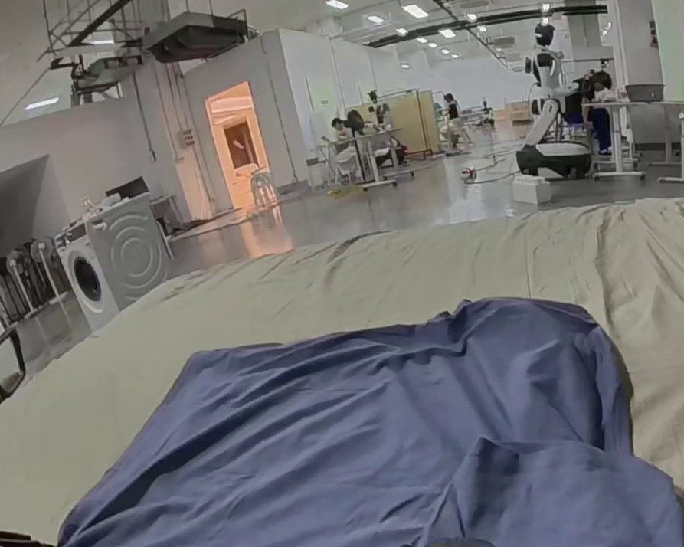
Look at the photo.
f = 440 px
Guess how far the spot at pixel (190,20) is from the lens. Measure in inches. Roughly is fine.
241
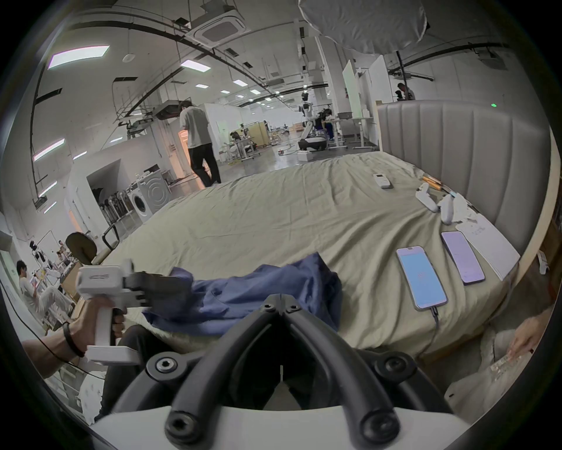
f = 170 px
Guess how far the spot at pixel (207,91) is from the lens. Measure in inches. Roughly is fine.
215
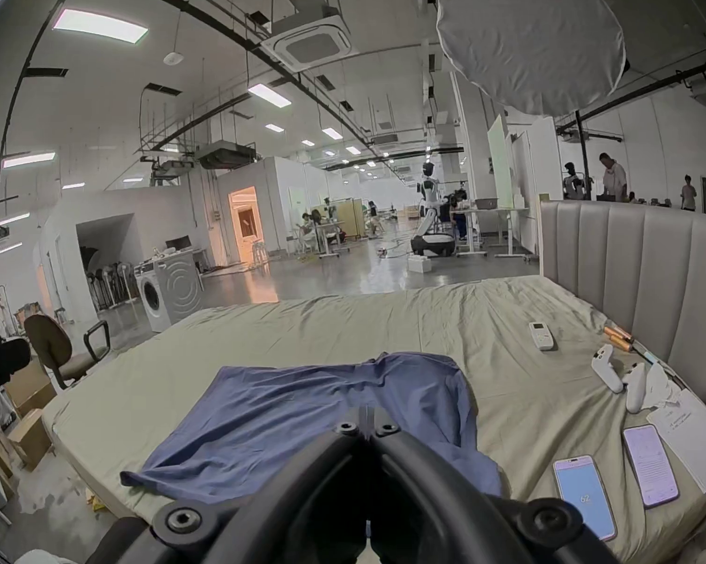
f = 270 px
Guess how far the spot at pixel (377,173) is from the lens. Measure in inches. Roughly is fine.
289
